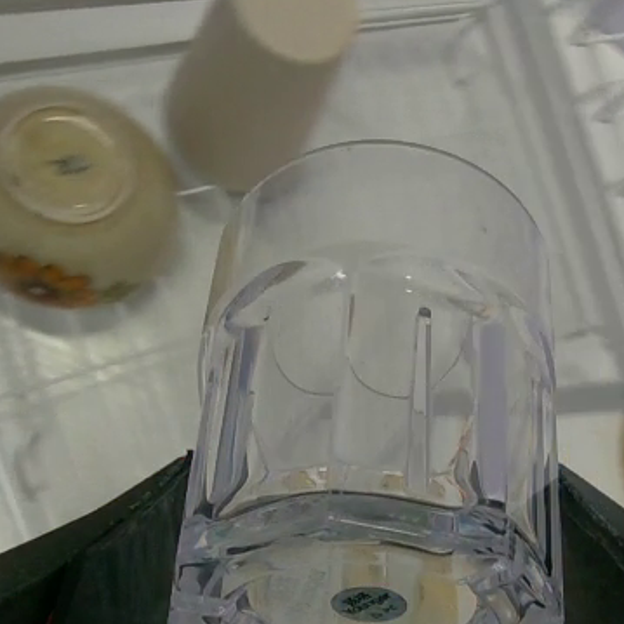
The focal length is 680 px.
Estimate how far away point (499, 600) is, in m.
0.105
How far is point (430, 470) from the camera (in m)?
0.099
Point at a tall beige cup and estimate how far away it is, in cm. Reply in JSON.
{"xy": [251, 84], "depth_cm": 32.6}
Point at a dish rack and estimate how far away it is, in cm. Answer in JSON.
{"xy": [504, 70], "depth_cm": 57.2}
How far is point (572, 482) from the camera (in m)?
0.130
